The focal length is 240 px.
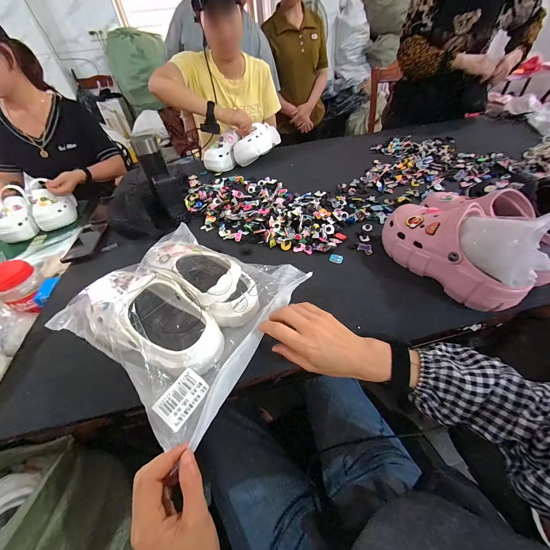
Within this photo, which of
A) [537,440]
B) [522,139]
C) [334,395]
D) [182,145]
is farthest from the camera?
[182,145]

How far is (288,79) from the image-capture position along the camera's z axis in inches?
53.51

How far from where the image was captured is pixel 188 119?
1.338 m

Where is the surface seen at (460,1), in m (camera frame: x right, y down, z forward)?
(0.665, -0.982, 0.858)

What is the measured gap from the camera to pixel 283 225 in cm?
59.7

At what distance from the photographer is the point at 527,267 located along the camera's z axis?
1.068 feet

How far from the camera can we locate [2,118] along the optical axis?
0.919m

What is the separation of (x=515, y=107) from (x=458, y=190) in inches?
36.29

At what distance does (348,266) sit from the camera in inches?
20.30

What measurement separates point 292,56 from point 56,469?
176.5cm

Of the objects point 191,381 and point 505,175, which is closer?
point 191,381

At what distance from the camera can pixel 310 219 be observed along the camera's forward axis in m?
0.596

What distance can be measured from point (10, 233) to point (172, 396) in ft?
3.274

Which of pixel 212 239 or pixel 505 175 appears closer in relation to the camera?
pixel 212 239

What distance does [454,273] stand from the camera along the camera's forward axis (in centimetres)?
39.9

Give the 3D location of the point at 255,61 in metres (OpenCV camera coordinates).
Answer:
(-0.077, -0.847, 0.950)

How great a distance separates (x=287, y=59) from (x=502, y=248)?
1505 millimetres

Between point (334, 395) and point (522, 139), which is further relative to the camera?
point (522, 139)

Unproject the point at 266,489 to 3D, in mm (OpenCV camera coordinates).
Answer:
(-16, 419, 468)

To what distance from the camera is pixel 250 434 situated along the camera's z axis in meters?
0.533

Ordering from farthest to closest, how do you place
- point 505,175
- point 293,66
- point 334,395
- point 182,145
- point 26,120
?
1. point 182,145
2. point 293,66
3. point 26,120
4. point 505,175
5. point 334,395

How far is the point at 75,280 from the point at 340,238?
60.5 centimetres

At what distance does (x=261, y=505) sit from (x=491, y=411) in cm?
42.2
